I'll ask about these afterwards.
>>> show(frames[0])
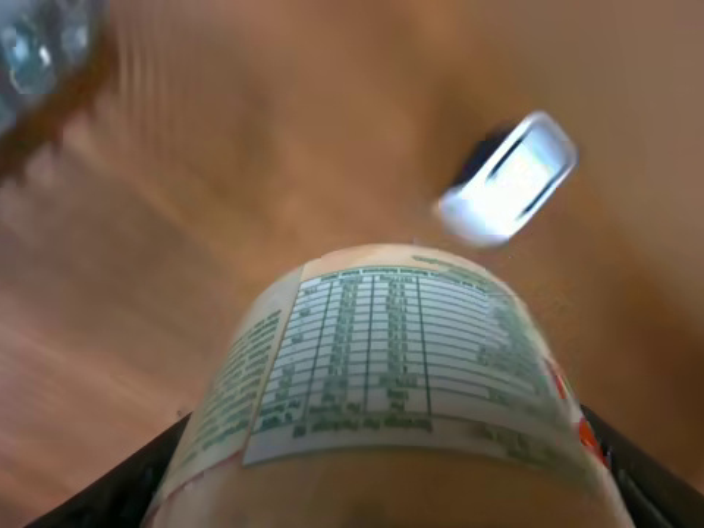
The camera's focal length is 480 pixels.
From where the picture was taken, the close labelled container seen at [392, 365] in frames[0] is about 7.0 centimeters away.
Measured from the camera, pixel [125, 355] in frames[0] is 43.1 centimeters away.
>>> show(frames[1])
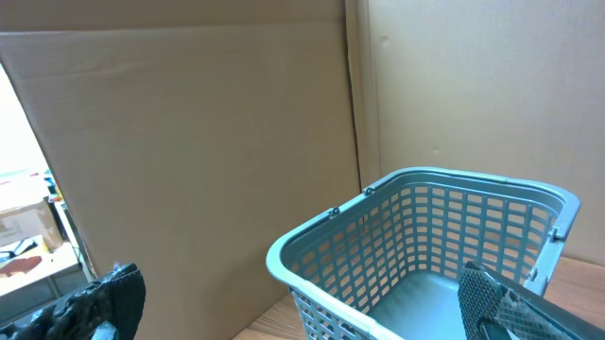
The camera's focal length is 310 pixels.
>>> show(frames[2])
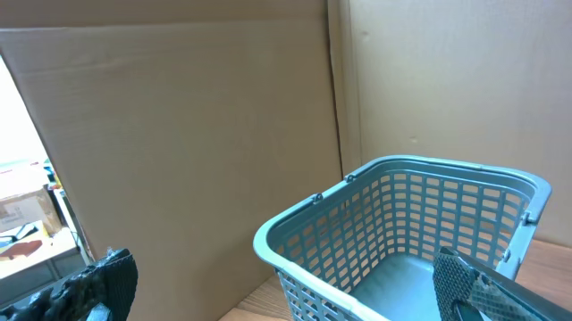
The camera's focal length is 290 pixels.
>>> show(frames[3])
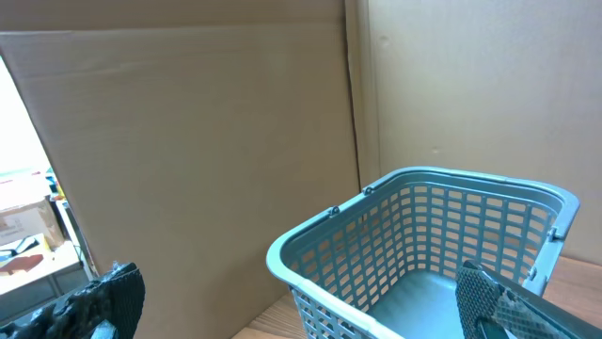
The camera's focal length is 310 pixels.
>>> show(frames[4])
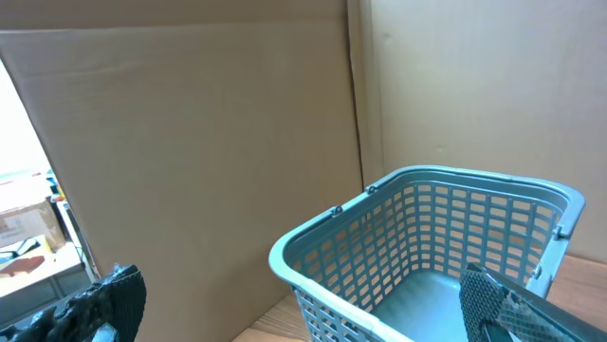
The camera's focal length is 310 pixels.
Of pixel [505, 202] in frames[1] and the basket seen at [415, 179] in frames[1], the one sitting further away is the basket seen at [415, 179] in frames[1].
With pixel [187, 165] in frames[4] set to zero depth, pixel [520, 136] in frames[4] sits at 17.9 centimeters.
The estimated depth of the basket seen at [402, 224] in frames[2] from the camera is 68.5 centimeters.
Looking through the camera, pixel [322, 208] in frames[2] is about 53.6 centimeters away.
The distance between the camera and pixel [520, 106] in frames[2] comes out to 66.1 centimeters.
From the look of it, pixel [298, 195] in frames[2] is 80.5 centimeters from the camera.
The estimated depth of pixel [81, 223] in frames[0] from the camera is 41.5 centimeters.
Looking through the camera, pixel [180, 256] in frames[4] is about 54.3 centimeters away.
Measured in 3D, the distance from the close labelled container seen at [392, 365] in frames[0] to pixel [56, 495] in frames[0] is 45.8 centimeters.
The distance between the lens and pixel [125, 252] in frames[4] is 47.8 centimeters.
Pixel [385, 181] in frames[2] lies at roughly 65.9 centimeters from the camera.
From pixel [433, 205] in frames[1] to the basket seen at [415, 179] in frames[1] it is 6.7 centimeters.
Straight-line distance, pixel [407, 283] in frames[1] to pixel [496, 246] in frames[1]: 19.8 centimeters.
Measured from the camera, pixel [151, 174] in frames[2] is 50.6 centimeters away.
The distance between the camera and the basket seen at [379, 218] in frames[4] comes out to 60.7 centimeters.
